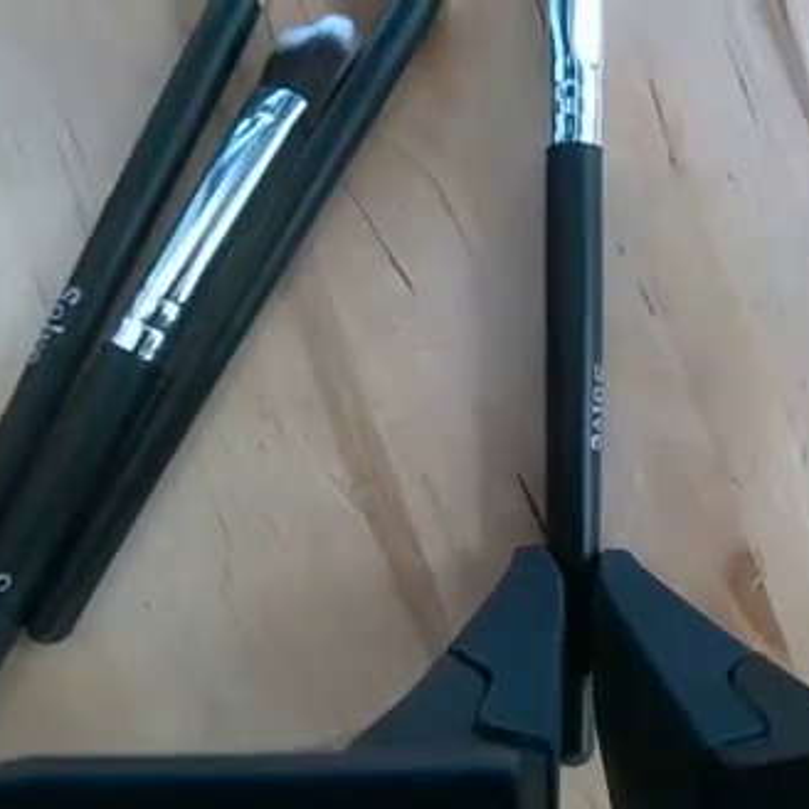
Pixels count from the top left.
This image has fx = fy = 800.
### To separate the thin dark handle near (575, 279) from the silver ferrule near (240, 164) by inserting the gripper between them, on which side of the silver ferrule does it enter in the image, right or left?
right

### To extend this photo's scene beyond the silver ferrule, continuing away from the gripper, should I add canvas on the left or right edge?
left

